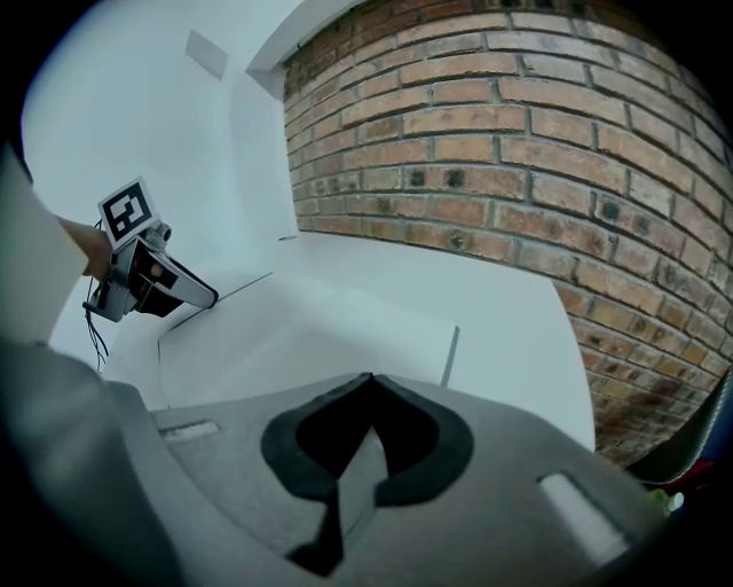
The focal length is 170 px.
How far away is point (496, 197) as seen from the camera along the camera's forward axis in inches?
9.73

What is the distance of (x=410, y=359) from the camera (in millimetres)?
131

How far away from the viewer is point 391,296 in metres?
0.21

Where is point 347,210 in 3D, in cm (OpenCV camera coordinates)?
(-5.8, -22.8, 47.3)

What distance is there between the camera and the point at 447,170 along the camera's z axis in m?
0.28

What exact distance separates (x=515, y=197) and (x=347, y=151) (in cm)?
40.5

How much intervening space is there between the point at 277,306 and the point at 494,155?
0.42 m

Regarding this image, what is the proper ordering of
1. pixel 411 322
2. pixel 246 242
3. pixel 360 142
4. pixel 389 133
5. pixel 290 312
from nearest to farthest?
pixel 411 322, pixel 290 312, pixel 389 133, pixel 360 142, pixel 246 242

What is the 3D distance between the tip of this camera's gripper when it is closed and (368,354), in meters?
0.03

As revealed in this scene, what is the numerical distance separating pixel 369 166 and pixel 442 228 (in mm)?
233

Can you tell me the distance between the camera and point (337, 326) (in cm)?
16.9

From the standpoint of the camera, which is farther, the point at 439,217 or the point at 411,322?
the point at 439,217

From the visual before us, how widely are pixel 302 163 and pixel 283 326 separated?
0.59 meters

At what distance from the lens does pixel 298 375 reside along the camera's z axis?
0.12 metres

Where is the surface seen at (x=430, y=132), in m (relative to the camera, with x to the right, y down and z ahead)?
(0.122, -0.307, 0.260)

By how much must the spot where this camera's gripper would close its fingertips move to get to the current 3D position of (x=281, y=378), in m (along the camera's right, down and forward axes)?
(-0.060, 0.017, 0.011)

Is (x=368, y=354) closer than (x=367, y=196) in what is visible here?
Yes

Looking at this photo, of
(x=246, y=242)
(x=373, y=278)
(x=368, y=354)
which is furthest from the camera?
(x=246, y=242)

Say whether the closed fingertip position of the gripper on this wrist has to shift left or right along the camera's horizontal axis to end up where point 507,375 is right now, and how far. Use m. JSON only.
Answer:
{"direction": "right", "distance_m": 0.118}

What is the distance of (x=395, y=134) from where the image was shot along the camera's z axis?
300 millimetres

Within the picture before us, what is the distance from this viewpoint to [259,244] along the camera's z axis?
525mm

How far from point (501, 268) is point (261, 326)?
1.270 ft

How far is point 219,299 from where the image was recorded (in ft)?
0.73

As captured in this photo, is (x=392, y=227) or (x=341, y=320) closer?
(x=341, y=320)

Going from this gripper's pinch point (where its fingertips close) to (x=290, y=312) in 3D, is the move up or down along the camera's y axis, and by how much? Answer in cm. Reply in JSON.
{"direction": "up", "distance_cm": 2.6}

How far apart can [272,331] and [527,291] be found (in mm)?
343

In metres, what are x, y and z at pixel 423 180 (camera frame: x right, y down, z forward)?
(0.114, -0.225, 0.315)
